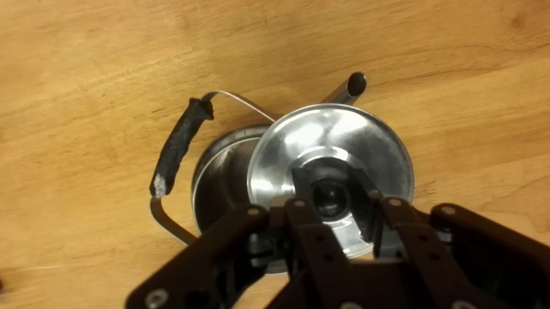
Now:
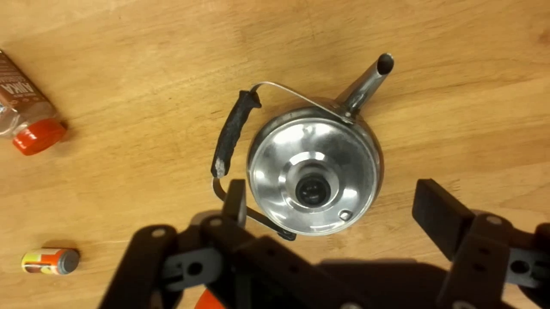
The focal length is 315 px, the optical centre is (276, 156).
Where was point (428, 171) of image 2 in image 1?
hidden
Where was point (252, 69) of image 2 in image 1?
[198, 60]
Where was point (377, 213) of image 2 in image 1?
hidden
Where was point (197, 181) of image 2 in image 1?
[138, 192]
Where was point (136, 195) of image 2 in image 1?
[67, 211]
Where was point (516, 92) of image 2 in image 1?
[490, 82]
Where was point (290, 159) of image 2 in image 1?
moved
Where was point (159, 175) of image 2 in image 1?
[93, 186]
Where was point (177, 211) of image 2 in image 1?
[116, 228]
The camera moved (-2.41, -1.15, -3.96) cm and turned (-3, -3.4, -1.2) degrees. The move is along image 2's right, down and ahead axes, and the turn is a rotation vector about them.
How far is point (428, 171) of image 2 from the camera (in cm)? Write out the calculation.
In image 1: hidden, so can't triangulate
Estimated depth ≈ 30.3 cm
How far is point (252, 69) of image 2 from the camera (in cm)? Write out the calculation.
In image 1: (198, 60)
Lens distortion: small
With the camera's turn undone = (198, 60) rotated by (3, 3.4, 1.2) degrees = (219, 42)
Parallax in x = 219 - 252 = -33 px
Pixels from centre = 219 - 276 = -57 px
Depth = (focal length · move right - pixels from centre · move ahead) / parallax = (315 · (-2.41) - (-57) · (-3.96)) / (-33) = (-759.15 - 225.72) / (-33) = -984.87 / (-33) = 29.8 cm
